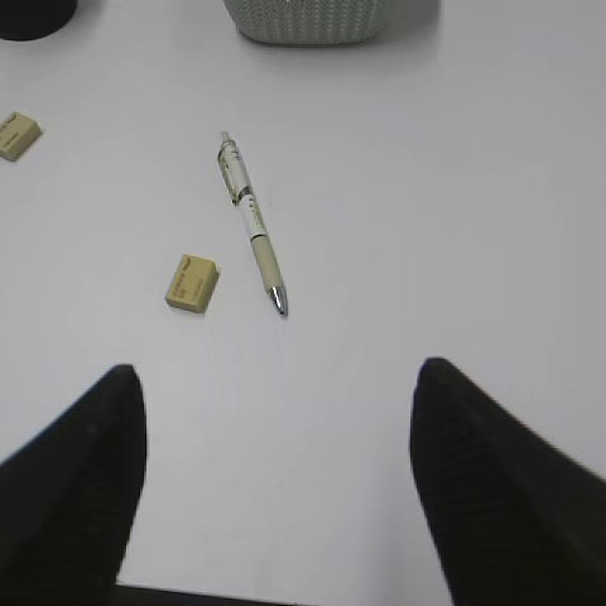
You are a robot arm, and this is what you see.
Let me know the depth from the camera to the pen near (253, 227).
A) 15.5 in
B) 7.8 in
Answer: A
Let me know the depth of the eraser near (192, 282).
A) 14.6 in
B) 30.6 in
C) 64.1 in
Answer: A
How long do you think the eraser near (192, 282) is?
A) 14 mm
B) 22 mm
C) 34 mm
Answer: C
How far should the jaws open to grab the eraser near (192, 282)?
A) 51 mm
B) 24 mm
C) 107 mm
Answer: B
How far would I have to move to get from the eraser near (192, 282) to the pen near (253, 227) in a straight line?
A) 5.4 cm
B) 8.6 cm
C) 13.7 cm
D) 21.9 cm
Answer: A
